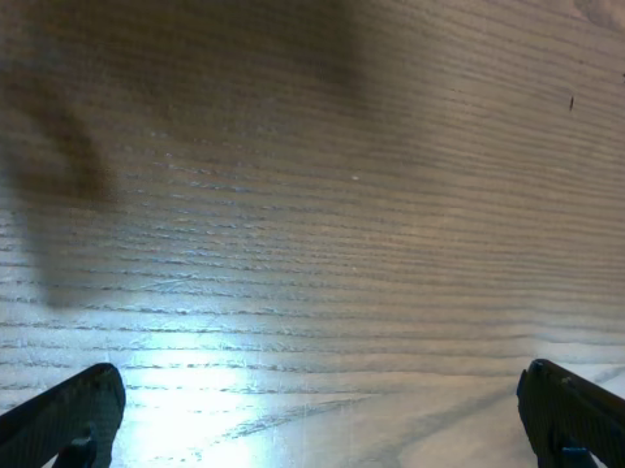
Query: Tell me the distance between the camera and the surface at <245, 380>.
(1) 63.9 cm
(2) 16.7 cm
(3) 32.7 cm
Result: 2
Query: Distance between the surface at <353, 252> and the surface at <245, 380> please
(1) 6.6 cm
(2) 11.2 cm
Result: 1
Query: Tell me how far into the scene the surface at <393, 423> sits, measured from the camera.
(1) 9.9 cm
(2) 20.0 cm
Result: 2
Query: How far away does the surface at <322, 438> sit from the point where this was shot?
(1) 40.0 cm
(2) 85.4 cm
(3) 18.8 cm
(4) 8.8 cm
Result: 3
